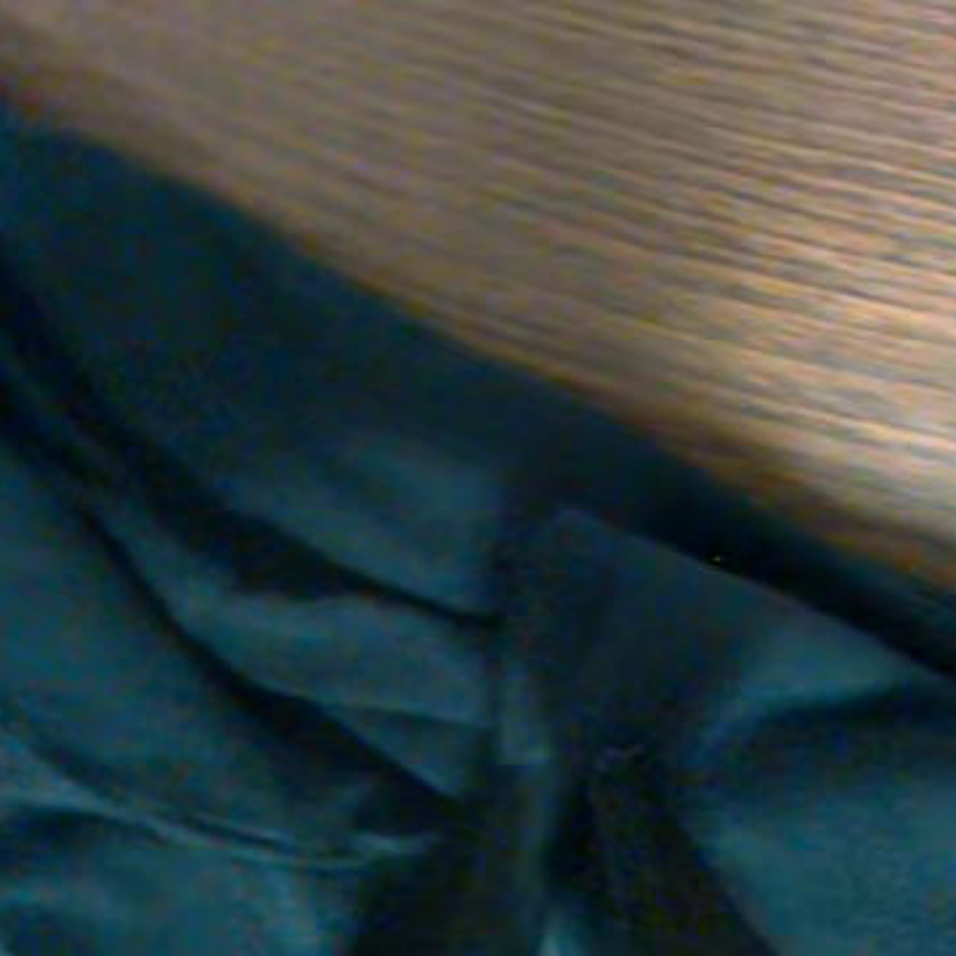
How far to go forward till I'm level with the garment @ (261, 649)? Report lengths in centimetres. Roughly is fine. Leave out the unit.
5

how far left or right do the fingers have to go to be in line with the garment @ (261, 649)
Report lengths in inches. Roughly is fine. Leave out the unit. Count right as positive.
-2

